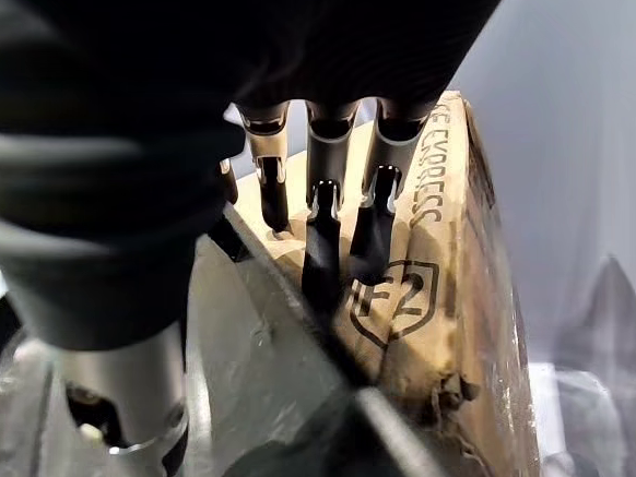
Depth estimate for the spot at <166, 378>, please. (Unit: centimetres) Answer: Approximately 7.3 centimetres
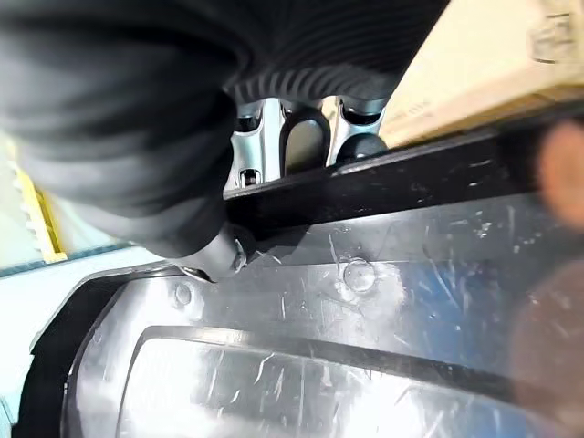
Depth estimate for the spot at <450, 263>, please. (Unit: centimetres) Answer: Approximately 9.1 centimetres
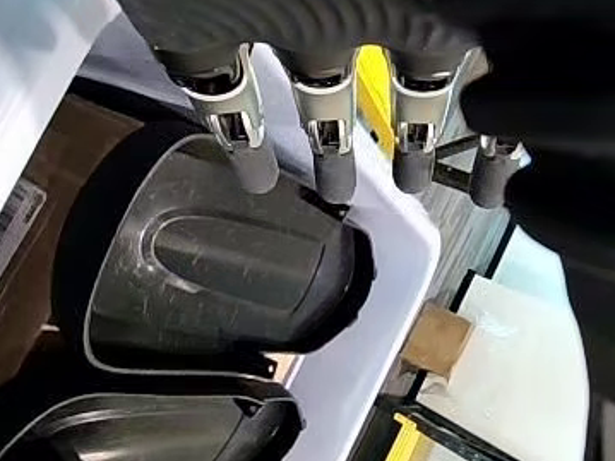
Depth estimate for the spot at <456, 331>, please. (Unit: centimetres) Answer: Approximately 141.4 centimetres
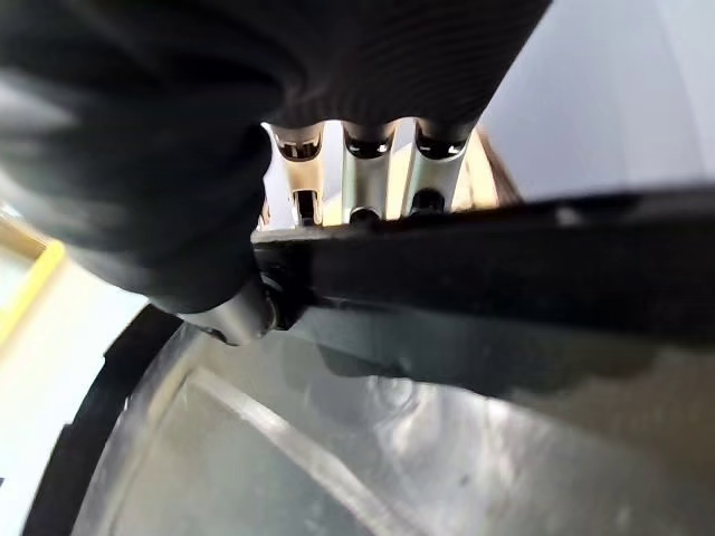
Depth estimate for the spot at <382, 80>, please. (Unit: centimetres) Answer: Approximately 6.9 centimetres
